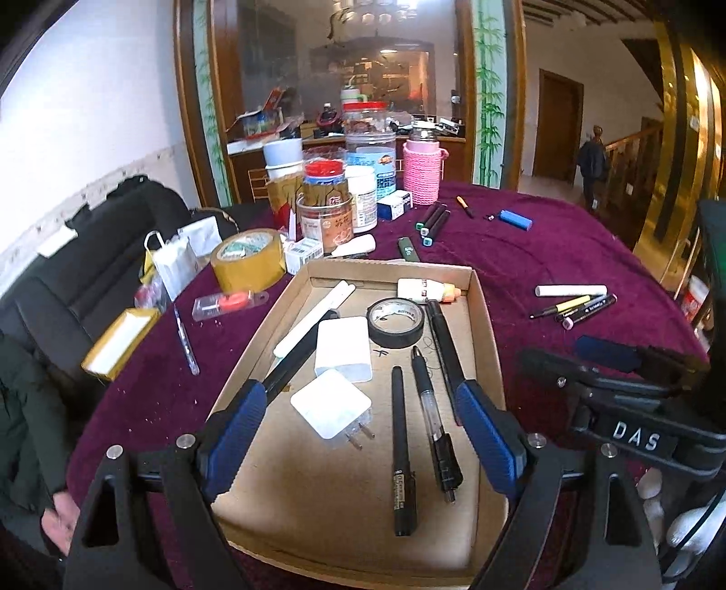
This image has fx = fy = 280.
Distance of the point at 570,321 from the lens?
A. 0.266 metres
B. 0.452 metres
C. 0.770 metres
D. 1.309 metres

A.

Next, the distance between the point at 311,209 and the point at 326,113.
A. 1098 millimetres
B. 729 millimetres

A.

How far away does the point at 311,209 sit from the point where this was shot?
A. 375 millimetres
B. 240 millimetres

A.

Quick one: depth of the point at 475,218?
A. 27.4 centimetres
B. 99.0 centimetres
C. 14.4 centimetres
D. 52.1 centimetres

D.

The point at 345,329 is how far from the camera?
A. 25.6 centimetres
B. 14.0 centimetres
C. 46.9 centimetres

A.

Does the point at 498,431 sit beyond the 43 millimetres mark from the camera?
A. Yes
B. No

A.

